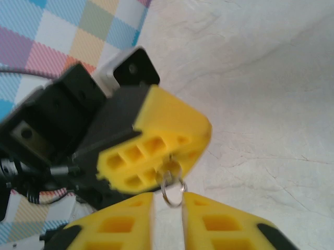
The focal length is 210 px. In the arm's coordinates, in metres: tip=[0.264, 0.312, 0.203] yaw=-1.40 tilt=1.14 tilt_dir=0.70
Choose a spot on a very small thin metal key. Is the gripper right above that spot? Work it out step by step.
Very small thin metal key: pixel (171, 167)
Going straight down, the gripper lands at: (308, 212)
Gap right in the picture: about -0.009 m
Gap up in the picture: about 0.020 m
Picture right, in the arm's axes = (cos(yaw), sin(yaw)) = (cos(-1.40), sin(-1.40)) = (0.170, -0.985)
Picture up, in the arm's axes = (-sin(yaw), cos(yaw)) = (0.985, 0.170)
Move = gap right * picture right + gap up * picture up = -0.009 * (0.170, -0.985) + 0.020 * (0.985, 0.170) = (0.018, 0.012) m
Goal = tip + move = (0.264, 0.312) + (0.018, 0.012) = (0.282, 0.324) m
Length of the move = sqrt(0.018^2 + 0.012^2) = 0.022 m
Lined up (within 0.02 m)? 0.022 >= 0.02, so no
